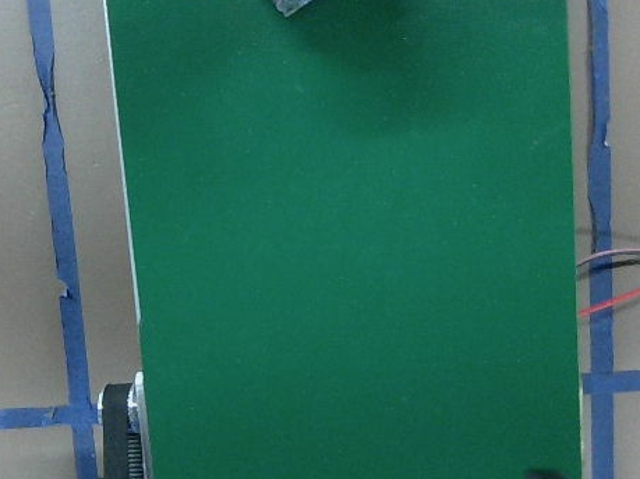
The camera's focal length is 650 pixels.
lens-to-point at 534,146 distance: 22 centimeters
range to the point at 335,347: 22 centimeters
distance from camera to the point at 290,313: 22 centimeters
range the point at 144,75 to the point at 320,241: 8 centimeters
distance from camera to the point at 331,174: 22 centimeters
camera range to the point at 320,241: 22 centimeters
